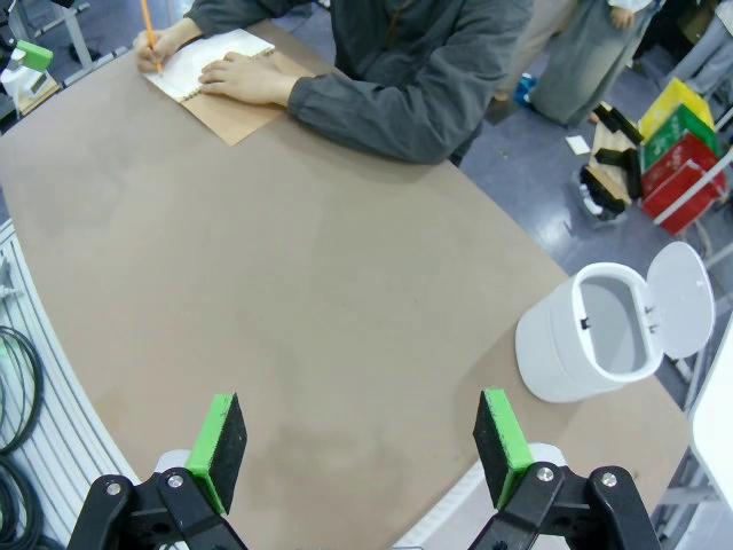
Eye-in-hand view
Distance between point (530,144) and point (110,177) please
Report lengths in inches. 74.7 in
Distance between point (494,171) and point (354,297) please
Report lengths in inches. 59.4 in
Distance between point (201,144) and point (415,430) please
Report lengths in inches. 19.3 in
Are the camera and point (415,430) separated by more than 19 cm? Yep
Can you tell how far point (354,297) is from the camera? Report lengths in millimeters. 499 mm
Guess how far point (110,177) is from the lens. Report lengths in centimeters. 52.2 cm
